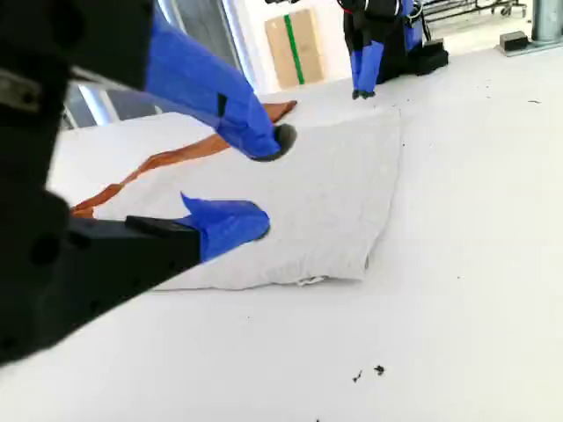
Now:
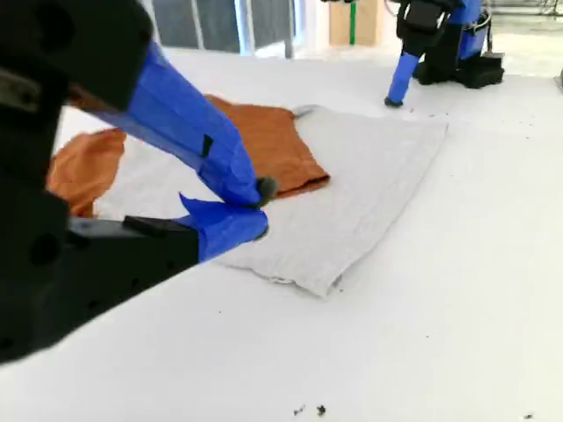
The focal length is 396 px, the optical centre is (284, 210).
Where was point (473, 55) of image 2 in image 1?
[416, 46]
